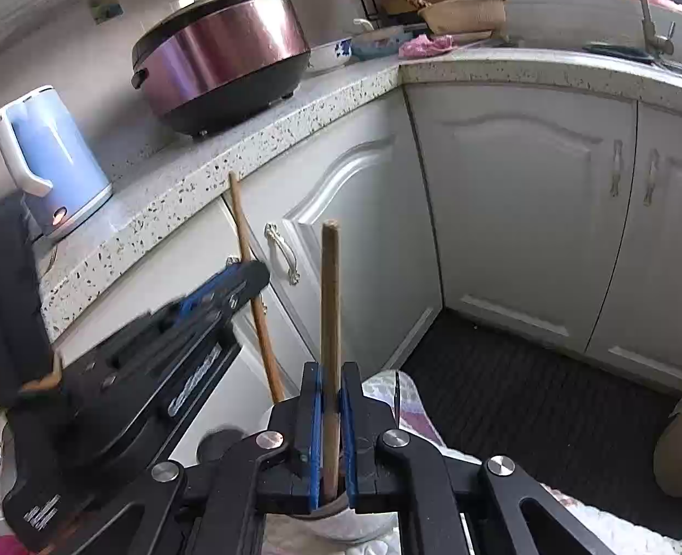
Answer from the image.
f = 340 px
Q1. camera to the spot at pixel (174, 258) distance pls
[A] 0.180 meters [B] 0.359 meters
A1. B

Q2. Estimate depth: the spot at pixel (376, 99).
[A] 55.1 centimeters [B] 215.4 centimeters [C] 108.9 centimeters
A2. A

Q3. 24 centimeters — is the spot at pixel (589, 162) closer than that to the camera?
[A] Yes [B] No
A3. B

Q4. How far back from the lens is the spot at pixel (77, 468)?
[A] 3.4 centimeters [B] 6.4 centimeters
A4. B

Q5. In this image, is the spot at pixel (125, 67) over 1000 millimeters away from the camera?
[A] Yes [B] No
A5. B

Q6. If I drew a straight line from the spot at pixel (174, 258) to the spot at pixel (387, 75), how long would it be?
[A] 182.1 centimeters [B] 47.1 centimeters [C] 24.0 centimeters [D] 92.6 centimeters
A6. B

